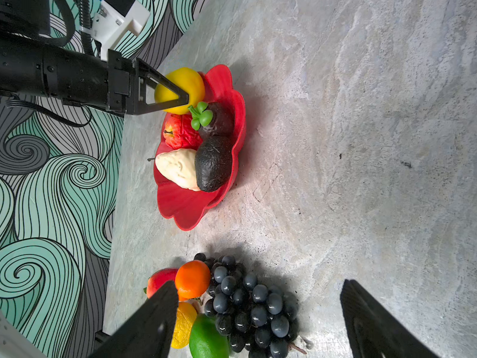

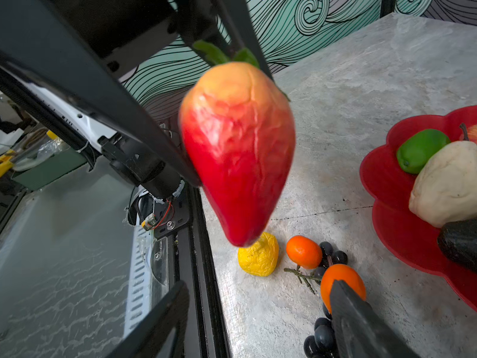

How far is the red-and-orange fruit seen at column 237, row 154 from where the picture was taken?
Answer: 0.072 metres or so.
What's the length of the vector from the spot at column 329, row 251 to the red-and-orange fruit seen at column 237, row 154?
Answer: About 0.221 metres, straight-line.
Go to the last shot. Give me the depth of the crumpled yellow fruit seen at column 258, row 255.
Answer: About 0.244 metres.
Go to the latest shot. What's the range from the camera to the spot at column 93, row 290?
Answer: Its depth is about 0.365 metres.
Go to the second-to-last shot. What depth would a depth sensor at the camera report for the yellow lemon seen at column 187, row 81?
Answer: About 0.314 metres.
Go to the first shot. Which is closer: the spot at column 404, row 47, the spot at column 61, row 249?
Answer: The spot at column 404, row 47, by the look of it.
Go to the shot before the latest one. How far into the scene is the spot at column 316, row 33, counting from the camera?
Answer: I'd say 0.255 metres.
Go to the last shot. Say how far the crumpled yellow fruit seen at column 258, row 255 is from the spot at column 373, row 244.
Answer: 0.146 metres
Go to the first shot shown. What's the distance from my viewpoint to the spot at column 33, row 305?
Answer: I'd say 0.607 metres.
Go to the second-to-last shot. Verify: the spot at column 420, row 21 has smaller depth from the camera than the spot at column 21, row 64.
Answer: yes
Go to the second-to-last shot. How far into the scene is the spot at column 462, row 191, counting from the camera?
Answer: 0.137 metres.
